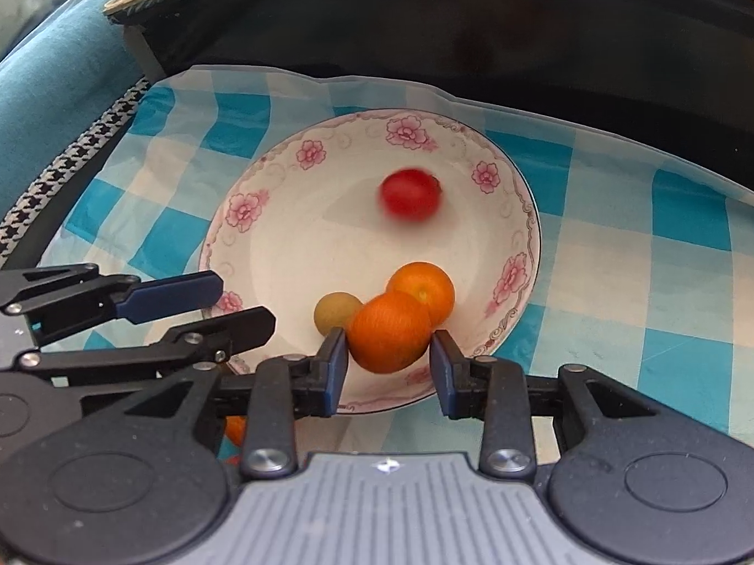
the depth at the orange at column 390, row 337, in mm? 132 millimetres.
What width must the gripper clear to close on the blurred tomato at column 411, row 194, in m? 0.036 metres.
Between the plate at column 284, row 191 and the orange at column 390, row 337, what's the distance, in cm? 15.7 centimetres.
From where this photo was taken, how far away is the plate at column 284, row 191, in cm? 25.9 centimetres.
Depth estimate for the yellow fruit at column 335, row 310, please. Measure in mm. 194 millimetres.
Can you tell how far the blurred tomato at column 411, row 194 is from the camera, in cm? 21.9 centimetres.
